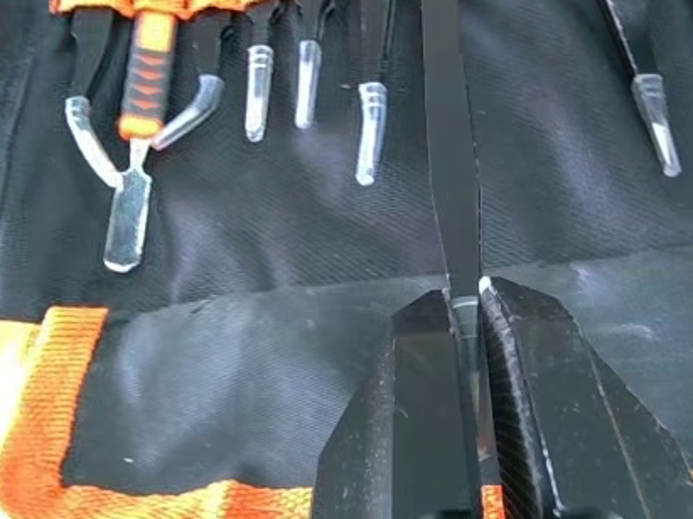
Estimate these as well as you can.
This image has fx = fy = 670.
In the real scene, the spot at (39, 385) and the spot at (169, 280) are separated by 3.1 centimetres, point to point.
In this image, the depth of the spot at (577, 63) is roughly 14.3 centimetres.
Seen from the camera, the spot at (169, 280) lies at a depth of 14.2 centimetres.
When the spot at (39, 385) and the spot at (103, 5) are compared by distance to the camera, the closer is the spot at (39, 385).
The z-distance from the camera to the spot at (80, 107) is 15.9 centimetres.
